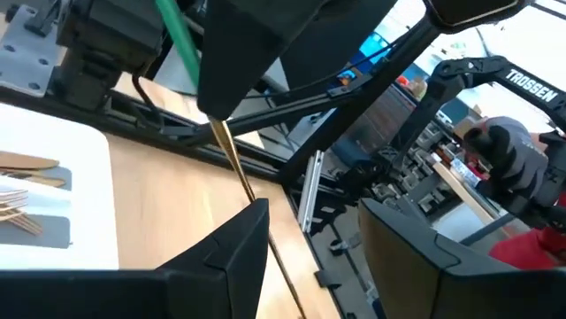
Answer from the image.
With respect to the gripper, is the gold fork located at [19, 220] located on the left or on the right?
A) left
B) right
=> A)
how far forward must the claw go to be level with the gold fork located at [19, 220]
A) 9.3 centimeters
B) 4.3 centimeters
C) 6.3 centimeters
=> A)
